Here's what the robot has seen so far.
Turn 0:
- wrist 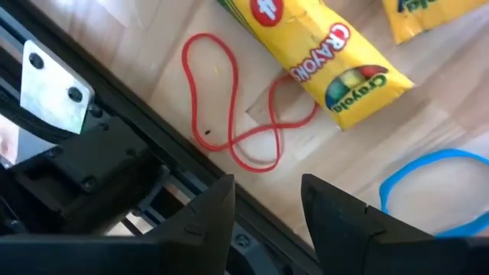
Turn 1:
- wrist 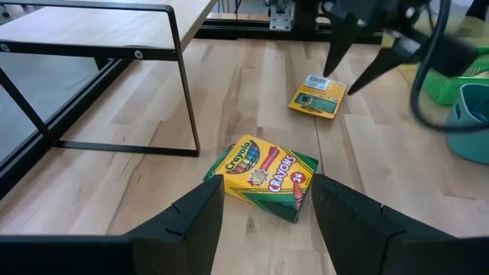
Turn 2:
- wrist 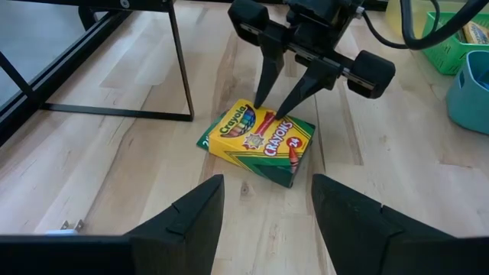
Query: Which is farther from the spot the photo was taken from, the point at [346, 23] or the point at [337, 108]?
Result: Probably the point at [337, 108].
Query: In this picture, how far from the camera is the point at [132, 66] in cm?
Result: About 38.3 centimeters from the camera.
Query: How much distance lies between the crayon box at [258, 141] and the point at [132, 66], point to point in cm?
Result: Close to 25.6 centimeters.
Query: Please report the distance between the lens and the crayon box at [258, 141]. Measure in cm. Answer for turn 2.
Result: Maybe 25.6 centimeters.
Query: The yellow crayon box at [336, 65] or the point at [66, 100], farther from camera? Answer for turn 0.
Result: It would be the point at [66, 100].
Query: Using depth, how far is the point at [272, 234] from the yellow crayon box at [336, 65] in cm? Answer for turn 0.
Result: Best guess: 10.9 centimeters.
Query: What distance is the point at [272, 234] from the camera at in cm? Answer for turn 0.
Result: It's about 15.6 centimeters away.
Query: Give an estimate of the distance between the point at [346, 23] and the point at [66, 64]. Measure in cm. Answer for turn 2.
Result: The distance is about 37.8 centimeters.
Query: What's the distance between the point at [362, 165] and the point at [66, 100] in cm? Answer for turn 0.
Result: Somewhere around 17.5 centimeters.
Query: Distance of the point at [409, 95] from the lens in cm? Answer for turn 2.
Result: It's 35.5 centimeters away.
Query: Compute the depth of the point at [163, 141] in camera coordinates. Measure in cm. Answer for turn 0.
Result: The depth is 14.9 centimeters.
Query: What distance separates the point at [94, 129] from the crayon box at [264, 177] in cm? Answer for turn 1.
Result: Straight line: 26.4 centimeters.
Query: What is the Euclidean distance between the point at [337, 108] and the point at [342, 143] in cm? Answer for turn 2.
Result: It's about 6.1 centimeters.
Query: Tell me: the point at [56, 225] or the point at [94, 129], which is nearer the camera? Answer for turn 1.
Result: The point at [56, 225] is closest.
